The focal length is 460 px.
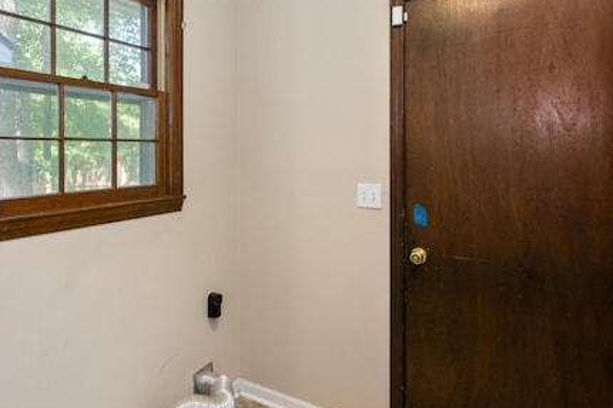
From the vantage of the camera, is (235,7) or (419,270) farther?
(235,7)

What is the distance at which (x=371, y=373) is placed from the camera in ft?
7.30

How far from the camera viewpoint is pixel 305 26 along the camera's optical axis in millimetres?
2334

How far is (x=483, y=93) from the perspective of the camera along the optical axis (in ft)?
6.37

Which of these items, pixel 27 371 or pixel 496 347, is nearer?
pixel 27 371

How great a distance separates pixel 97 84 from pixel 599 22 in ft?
6.04

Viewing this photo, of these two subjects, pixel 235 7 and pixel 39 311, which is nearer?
pixel 39 311

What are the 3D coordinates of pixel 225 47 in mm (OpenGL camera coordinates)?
(-434, 824, -2457)

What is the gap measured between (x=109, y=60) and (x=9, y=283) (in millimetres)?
949

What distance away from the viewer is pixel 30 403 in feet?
4.86

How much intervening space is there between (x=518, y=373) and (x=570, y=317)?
12.0 inches

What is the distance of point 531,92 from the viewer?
1863 millimetres

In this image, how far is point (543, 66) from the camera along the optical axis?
184cm

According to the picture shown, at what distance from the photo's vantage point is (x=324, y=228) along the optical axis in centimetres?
233

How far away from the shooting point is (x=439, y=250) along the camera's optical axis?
2050 mm

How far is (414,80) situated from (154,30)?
1.18 meters

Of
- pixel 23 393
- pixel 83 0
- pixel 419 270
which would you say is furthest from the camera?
pixel 419 270

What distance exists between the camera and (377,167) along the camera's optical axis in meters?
2.17

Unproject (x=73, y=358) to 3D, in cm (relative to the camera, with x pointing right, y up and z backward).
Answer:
(-88, -58, -163)

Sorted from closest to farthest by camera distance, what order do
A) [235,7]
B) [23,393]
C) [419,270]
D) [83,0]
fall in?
[23,393] < [83,0] < [419,270] < [235,7]

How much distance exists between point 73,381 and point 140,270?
512 mm

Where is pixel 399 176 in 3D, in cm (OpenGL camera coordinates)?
(41, 12, -210)

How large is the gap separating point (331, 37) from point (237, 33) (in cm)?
57
